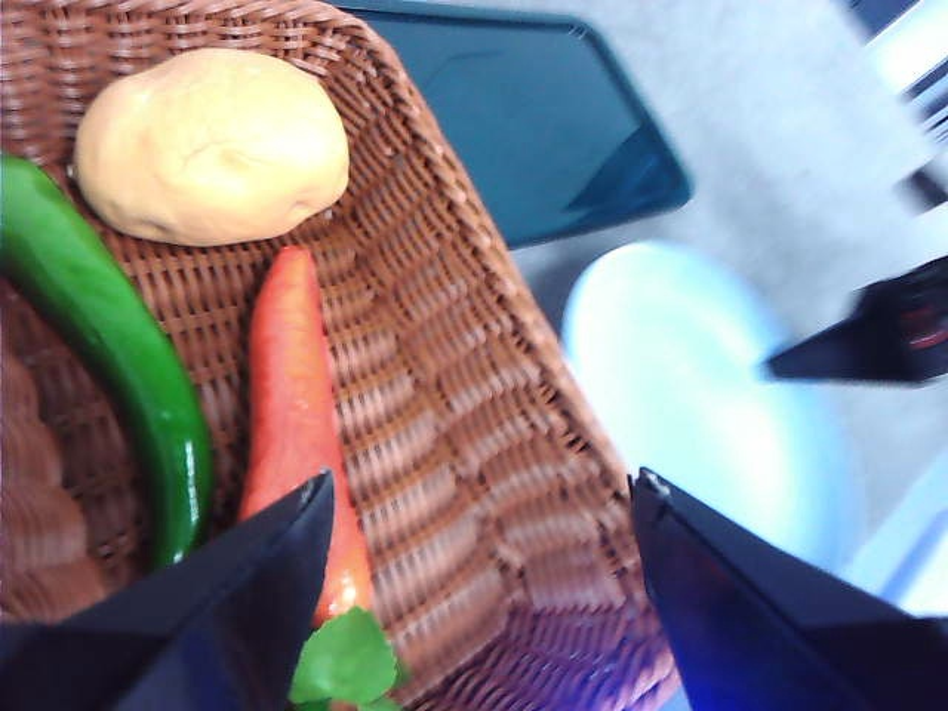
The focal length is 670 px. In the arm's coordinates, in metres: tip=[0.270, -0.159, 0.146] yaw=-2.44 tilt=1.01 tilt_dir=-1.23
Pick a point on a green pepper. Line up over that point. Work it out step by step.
Green pepper: pixel (102, 328)
Spot straight below the gripper: (301, 612)
Gap right in the picture ≈ -0.081 m
Gap up in the picture ≈ 0.070 m
Picture right, in the arm's axes = (cos(yaw), sin(yaw)) = (cos(-2.44), sin(-2.44)) = (-0.764, -0.645)
Picture up, in the arm's axes = (-sin(yaw), cos(yaw)) = (0.645, -0.764)
Move = gap right * picture right + gap up * picture up = -0.081 * (-0.764, -0.645) + 0.070 * (0.645, -0.764) = (0.107, -0.001) m
New position = tip + move = (0.270, -0.159) + (0.107, -0.001) = (0.377, -0.160) m
Distance to move = sqrt(0.107^2 + (-0.001)^2) = 0.107 m
Lined up to begin with (within 0.02 m)? 0.107 >= 0.02, so no
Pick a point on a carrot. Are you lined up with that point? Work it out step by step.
Carrot: pixel (296, 402)
Spot straight below the gripper: (301, 612)
Gap right in the picture ≈ -0.020 m
Gap up in the picture ≈ 0.060 m
Picture right, in the arm's axes = (cos(yaw), sin(yaw)) = (cos(-2.44), sin(-2.44)) = (-0.764, -0.645)
Picture up, in the arm's axes = (-sin(yaw), cos(yaw)) = (0.645, -0.764)
Move = gap right * picture right + gap up * picture up = -0.020 * (-0.764, -0.645) + 0.060 * (0.645, -0.764) = (0.054, -0.033) m
New position = tip + move = (0.270, -0.159) + (0.054, -0.033) = (0.324, -0.192) m
Distance to move = sqrt(0.054^2 + (-0.033)^2) = 0.063 m
Lined up (within 0.02 m)? 0.063 >= 0.02, so no
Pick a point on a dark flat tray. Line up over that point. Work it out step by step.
Dark flat tray: pixel (548, 119)
Spot straight below the gripper: (301, 612)
Gap right in the picture ≈ 0.113 m
Gap up in the picture ≈ 0.309 m
Picture right, in the arm's axes = (cos(yaw), sin(yaw)) = (cos(-2.44), sin(-2.44)) = (-0.764, -0.645)
Picture up, in the arm's axes = (-sin(yaw), cos(yaw)) = (0.645, -0.764)
Move = gap right * picture right + gap up * picture up = 0.113 * (-0.764, -0.645) + 0.309 * (0.645, -0.764) = (0.113, -0.309) m
New position = tip + move = (0.270, -0.159) + (0.113, -0.309) = (0.383, -0.468) m
Distance to move = sqrt(0.113^2 + (-0.309)^2) = 0.329 m
Lined up to begin with (within 0.02 m)? 0.329 >= 0.02, so no
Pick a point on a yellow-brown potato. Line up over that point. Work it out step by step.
Yellow-brown potato: pixel (211, 142)
Spot straight below the gripper: (301, 612)
Gap right in the picture ≈ -0.067 m
Gap up in the picture ≈ 0.127 m
Picture right, in the arm's axes = (cos(yaw), sin(yaw)) = (cos(-2.44), sin(-2.44)) = (-0.764, -0.645)
Picture up, in the arm's axes = (-sin(yaw), cos(yaw)) = (0.645, -0.764)
Move = gap right * picture right + gap up * picture up = -0.067 * (-0.764, -0.645) + 0.127 * (0.645, -0.764) = (0.133, -0.054) m
New position = tip + move = (0.270, -0.159) + (0.133, -0.054) = (0.403, -0.213) m
Distance to move = sqrt(0.133^2 + (-0.054)^2) = 0.144 m
Lined up to begin with (within 0.02 m)? 0.144 >= 0.02, so no
